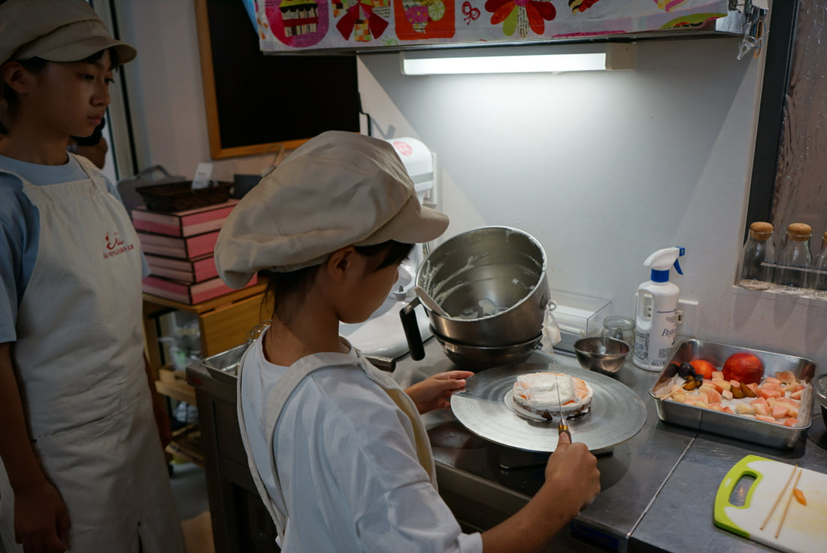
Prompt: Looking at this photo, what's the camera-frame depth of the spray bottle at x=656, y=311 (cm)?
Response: About 180.7 centimetres.

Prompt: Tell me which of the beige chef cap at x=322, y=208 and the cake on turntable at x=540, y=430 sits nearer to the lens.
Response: The beige chef cap.

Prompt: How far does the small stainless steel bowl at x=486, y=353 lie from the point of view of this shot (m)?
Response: About 1.757 metres.

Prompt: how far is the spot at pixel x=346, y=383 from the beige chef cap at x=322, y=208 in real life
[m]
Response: About 0.238 metres.

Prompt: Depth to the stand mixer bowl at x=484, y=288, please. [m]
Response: About 1.964 metres.

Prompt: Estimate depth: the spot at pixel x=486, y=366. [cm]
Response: About 180.0 centimetres.

